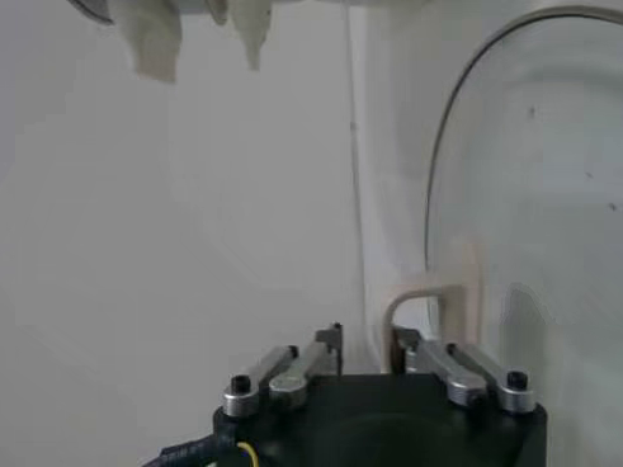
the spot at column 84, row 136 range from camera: 557 mm
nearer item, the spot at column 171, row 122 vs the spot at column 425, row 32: the spot at column 425, row 32
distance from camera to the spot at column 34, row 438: 639 mm
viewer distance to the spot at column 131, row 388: 638 mm
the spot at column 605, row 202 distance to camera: 148 mm
